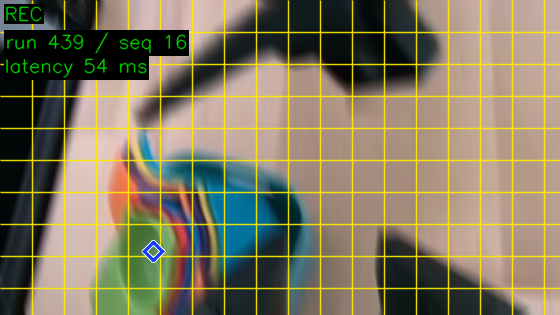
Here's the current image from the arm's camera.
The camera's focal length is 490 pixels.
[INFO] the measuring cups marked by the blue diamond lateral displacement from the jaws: 8 cm to the left.
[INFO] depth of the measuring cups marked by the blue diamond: 27 cm.
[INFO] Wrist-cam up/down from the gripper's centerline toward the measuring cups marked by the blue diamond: Down.
